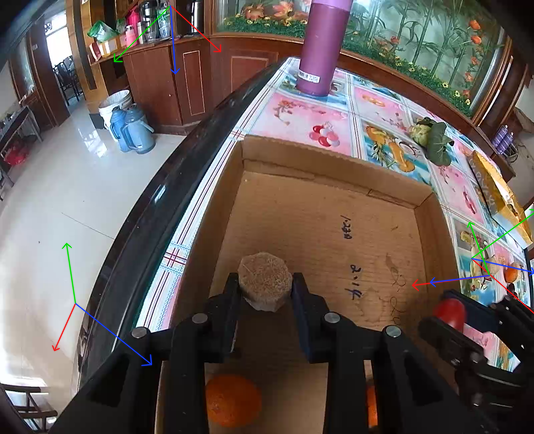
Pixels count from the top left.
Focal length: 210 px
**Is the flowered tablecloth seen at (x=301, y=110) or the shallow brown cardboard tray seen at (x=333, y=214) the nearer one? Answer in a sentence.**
The shallow brown cardboard tray is closer to the camera.

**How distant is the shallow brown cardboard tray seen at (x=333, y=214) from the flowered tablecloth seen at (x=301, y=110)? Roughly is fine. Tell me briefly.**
Roughly 184 mm.

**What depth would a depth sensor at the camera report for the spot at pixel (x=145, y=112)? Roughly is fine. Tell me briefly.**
Close to 1159 mm.

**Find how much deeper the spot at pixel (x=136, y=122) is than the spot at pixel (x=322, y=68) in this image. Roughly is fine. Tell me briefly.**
Looks like 755 mm.

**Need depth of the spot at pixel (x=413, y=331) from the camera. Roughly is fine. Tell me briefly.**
Approximately 123 mm.

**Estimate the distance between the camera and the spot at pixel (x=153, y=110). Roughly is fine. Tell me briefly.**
The camera is 1140 mm from the spot at pixel (x=153, y=110).

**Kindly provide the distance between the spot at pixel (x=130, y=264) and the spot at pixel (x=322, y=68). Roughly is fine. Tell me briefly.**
371 mm or so.

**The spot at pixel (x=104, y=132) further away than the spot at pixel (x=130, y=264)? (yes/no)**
yes

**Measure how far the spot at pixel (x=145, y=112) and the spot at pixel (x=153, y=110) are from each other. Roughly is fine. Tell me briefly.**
Straight line: 97 mm.

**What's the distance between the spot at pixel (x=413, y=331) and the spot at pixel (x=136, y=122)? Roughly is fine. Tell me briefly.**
My estimate is 1511 mm.

